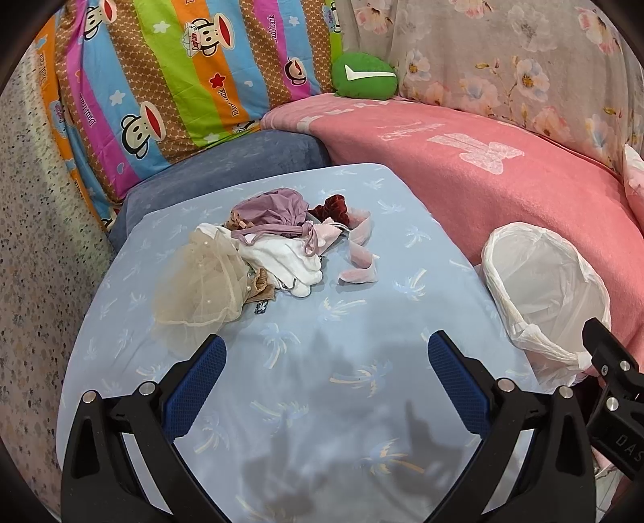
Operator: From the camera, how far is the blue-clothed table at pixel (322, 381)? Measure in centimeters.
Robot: 21.6
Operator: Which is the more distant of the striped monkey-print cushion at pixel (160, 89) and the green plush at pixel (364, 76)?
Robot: green plush
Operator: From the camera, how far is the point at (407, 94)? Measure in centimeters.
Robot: 103.7
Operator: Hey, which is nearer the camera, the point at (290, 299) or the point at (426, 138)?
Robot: point at (290, 299)
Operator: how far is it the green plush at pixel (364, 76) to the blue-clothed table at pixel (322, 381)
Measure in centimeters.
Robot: 134.7
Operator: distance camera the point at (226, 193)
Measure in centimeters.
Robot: 52.6
